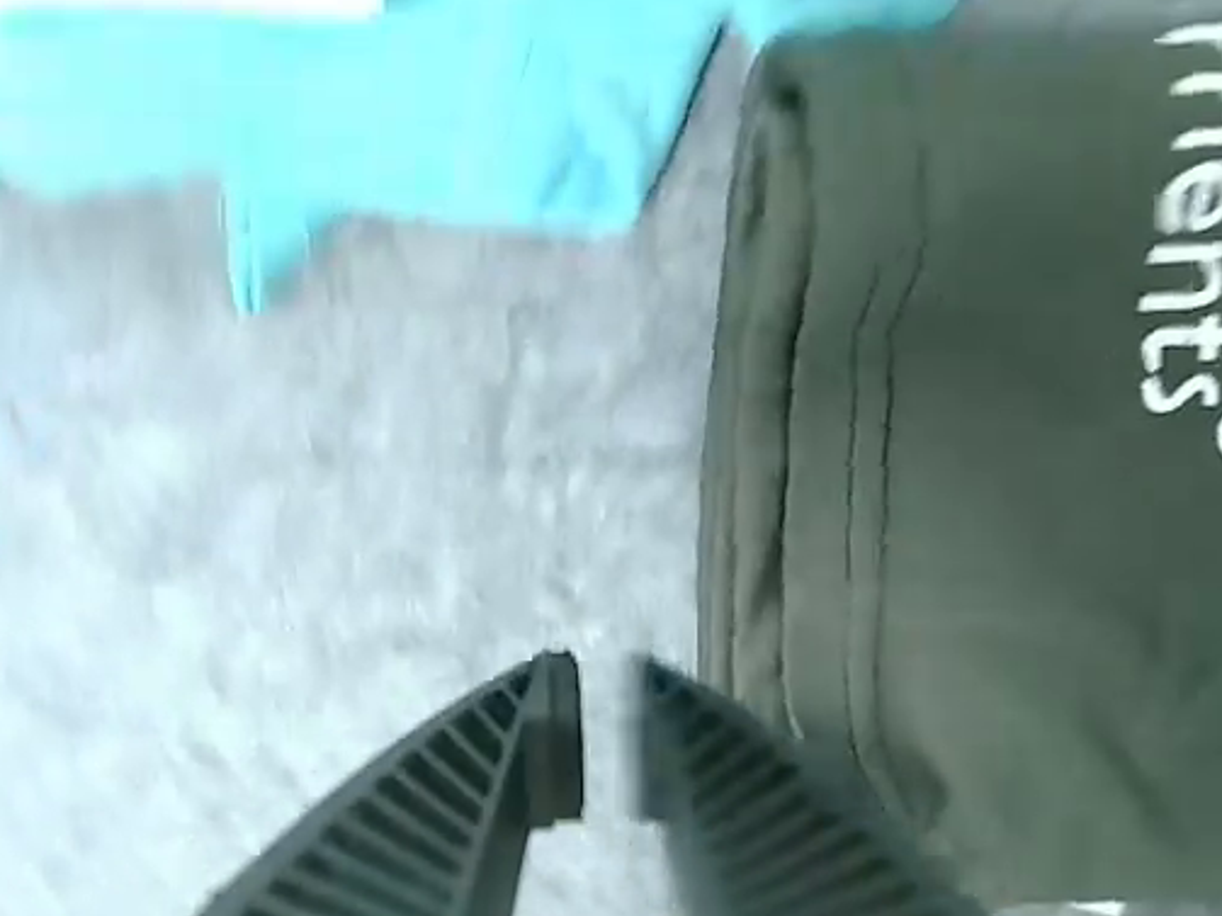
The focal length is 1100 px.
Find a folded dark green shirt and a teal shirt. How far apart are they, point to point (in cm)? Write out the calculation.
Folded dark green shirt: at (1038, 409), depth ≈ 19.7 cm
Teal shirt: at (555, 69), depth ≈ 18.0 cm
Gap across the image ≈ 10.1 cm
Depth gap = 19.7 − 18.0 = 1.7 cm
Straight-line distance = √(gap across the image² + depth gap²) = √(10.1² + 1.7²) = 10.2 cm
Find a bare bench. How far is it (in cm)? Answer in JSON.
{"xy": [166, 533], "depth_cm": 21.0}
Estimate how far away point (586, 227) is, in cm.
19.7
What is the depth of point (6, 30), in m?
0.173
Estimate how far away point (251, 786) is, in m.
0.217
